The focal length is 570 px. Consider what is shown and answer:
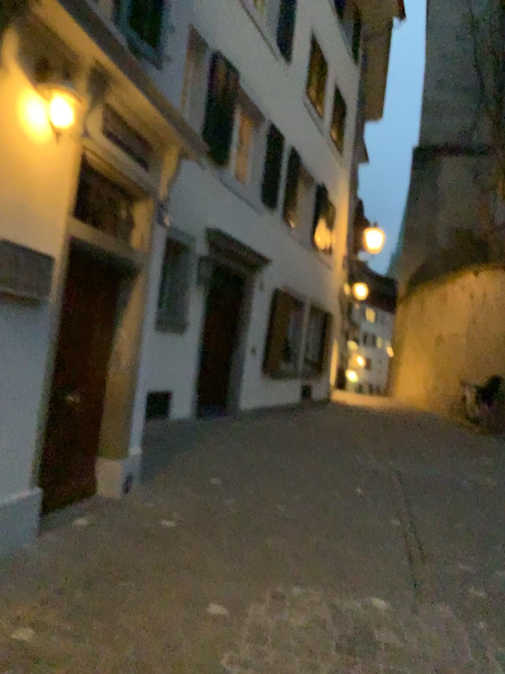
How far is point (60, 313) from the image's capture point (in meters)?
3.68

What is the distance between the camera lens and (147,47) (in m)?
4.10

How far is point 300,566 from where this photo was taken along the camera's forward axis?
366 centimetres

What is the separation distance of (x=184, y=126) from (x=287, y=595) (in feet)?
11.7

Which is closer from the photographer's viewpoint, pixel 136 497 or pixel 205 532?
pixel 205 532

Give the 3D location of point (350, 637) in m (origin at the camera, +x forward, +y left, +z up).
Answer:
(2.83, -0.49, -1.53)

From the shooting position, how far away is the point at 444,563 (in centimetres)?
399

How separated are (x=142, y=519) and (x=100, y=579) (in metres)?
1.05

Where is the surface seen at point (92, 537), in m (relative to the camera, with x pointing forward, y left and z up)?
(3.64, 1.02, -1.33)

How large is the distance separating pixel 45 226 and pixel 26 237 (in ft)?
0.59

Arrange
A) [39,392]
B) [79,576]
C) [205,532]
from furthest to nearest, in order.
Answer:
[205,532], [39,392], [79,576]

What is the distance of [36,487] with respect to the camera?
3.51m

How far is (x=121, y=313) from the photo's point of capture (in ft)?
15.2

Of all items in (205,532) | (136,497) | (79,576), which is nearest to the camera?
(79,576)

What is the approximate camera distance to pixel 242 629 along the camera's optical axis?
2766 millimetres

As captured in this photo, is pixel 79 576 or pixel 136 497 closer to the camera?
pixel 79 576

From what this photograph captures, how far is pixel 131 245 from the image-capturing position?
15.0 feet

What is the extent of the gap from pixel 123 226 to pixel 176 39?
1.57 metres

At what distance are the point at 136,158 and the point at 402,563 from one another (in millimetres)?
3485

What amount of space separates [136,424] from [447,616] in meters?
2.70

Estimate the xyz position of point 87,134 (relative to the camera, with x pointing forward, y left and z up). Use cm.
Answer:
(350, 102, 120)

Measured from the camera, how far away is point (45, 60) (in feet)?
10.3
